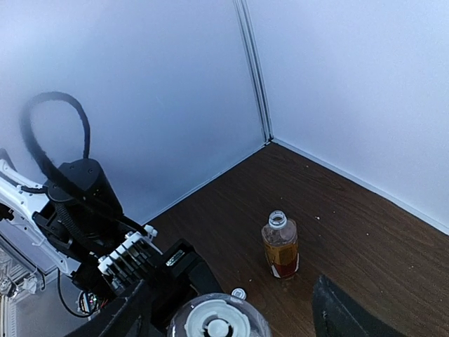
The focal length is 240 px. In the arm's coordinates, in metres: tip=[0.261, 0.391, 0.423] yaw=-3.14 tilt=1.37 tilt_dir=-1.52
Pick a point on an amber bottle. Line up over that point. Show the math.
Amber bottle: pixel (281, 247)
Where the gripper would land: (239, 305)
Error right in the picture ~ 0.029 m
Error up in the picture ~ 0.201 m
Picture right, in the arm's axes = (cos(yaw), sin(yaw)) = (cos(-3.14), sin(-3.14)) = (-1.000, -0.002)
Picture up, in the arm's axes = (-sin(yaw), cos(yaw)) = (0.002, -1.000)
Move = error right * picture right + error up * picture up = 0.029 * (-1.000, -0.002) + 0.201 * (0.002, -1.000) = (-0.029, -0.201) m
New position = tip + move = (0.261, 0.391) + (-0.029, -0.201) = (0.232, 0.190) m
Length of the move = sqrt((-0.029)**2 + (-0.201)**2) = 0.203 m
Lined up before moving (within 0.02 m)? 0.203 >= 0.02, so no
